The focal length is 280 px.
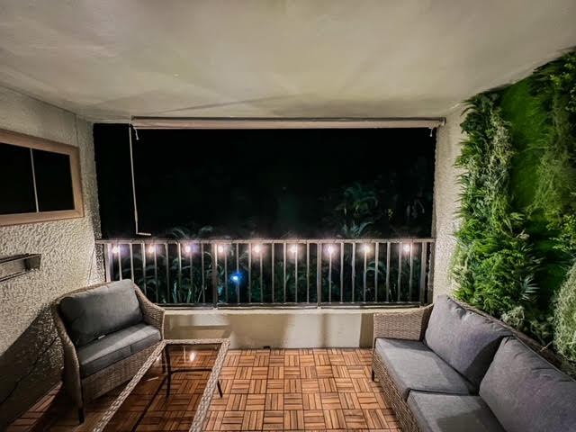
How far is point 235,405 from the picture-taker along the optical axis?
2.23 metres

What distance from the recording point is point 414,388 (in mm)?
1785

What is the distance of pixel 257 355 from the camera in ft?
9.69

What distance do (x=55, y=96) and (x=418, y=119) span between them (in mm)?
3424

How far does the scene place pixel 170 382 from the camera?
2.00 m

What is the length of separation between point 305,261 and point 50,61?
358cm

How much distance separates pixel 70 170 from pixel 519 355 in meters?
3.94

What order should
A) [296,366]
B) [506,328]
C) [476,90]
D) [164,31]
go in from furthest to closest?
[296,366] → [476,90] → [506,328] → [164,31]

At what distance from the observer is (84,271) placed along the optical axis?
2.93m

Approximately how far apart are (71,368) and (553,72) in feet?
12.5

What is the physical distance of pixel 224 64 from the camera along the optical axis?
5.82ft

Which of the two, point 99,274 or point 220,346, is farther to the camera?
point 99,274

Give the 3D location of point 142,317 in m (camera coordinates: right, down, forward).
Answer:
(-1.44, 1.00, 2.73)

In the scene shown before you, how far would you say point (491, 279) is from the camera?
6.98 ft

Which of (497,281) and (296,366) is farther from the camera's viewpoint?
(296,366)

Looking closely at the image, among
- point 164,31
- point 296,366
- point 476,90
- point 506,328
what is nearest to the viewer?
point 164,31

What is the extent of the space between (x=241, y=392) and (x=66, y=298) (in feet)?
5.49

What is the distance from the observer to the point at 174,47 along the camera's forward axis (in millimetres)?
1560

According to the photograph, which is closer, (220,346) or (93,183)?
(220,346)

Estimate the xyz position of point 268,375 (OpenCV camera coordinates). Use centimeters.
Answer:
(-18, 151, 261)

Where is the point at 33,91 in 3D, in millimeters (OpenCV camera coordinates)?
(-2024, -992, 2199)

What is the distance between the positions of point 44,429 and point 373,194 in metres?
4.02

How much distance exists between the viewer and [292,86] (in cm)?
215
